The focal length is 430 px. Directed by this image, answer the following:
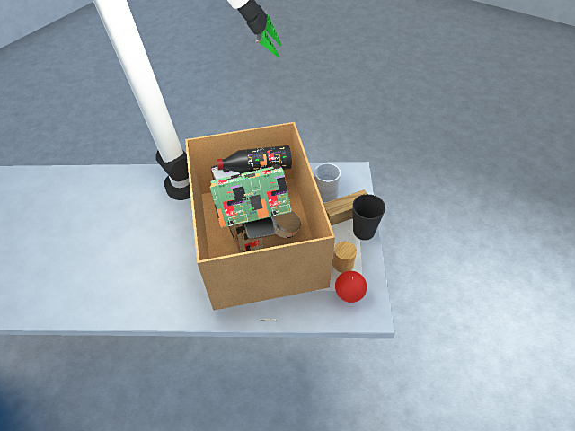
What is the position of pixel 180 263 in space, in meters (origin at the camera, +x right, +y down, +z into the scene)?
(-0.292, 0.130, 1.168)

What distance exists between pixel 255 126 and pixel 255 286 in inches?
77.03

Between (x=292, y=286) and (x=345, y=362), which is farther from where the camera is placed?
(x=345, y=362)

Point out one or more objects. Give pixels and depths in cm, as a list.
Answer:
- mug (325,187): 124.4 cm
- bottle (257,159): 113.5 cm
- cup (367,210): 119.9 cm
- cylinder (344,256): 109.5 cm

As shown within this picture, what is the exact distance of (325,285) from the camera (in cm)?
109.8

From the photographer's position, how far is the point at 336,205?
122.2 cm

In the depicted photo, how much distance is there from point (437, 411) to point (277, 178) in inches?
50.55

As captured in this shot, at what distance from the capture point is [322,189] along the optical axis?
4.114 ft

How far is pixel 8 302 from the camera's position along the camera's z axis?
1104mm

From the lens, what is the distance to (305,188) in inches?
46.49

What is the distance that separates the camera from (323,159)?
262.3cm

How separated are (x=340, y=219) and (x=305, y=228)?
0.335ft

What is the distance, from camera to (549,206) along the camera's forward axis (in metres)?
2.356

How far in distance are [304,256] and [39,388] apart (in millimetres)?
1506

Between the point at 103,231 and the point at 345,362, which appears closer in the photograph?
the point at 103,231

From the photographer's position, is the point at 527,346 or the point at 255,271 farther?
the point at 527,346

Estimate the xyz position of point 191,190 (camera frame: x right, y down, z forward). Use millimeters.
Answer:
(-231, -59, 1036)

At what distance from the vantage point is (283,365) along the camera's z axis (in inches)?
72.65
